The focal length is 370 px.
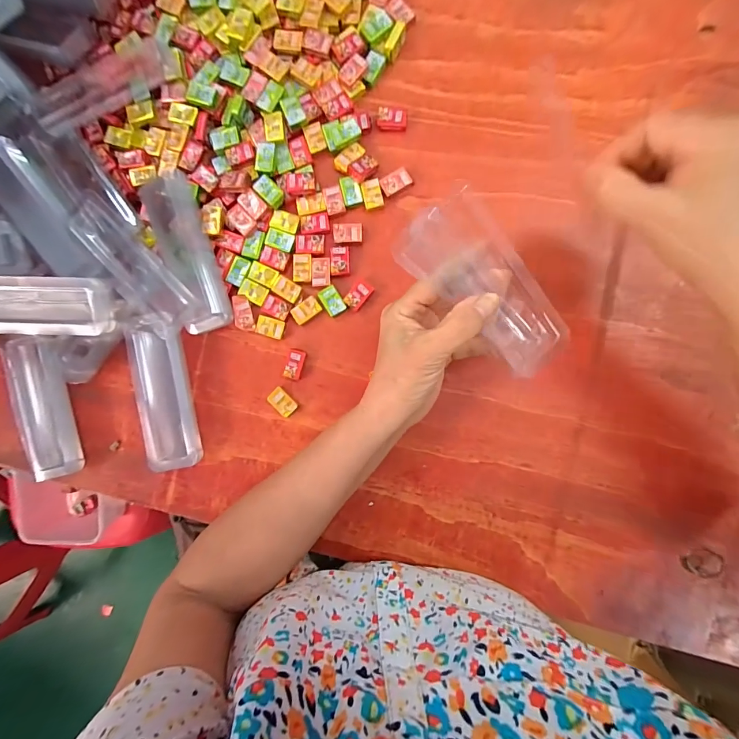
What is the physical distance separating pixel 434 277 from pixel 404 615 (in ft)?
0.764

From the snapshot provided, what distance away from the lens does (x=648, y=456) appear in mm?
318

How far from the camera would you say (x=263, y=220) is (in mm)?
337

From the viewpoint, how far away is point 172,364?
333 millimetres

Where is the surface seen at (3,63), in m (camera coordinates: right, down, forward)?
(-0.323, -0.270, 0.330)

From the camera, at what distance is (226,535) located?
285 millimetres

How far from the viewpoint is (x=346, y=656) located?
23.0cm

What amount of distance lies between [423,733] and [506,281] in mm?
264

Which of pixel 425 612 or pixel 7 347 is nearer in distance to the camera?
pixel 425 612

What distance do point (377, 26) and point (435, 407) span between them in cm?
33.3

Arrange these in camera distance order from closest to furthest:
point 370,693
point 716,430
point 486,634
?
point 370,693 < point 486,634 < point 716,430

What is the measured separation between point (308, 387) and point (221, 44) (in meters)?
0.318

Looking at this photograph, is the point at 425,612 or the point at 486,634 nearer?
the point at 486,634

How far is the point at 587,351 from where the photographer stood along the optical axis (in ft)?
1.060

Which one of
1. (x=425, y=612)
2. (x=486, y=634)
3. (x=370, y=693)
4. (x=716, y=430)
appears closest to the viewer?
(x=370, y=693)

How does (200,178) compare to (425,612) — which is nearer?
(425,612)

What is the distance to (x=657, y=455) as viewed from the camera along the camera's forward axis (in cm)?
31.8

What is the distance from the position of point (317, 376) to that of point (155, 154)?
255 millimetres

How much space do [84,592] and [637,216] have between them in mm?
1428

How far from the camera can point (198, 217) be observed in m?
0.333

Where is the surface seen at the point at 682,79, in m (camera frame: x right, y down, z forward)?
(0.265, -0.245, 0.316)

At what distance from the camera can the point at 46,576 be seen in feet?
2.876

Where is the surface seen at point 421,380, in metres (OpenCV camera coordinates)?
(0.035, 0.007, 0.250)
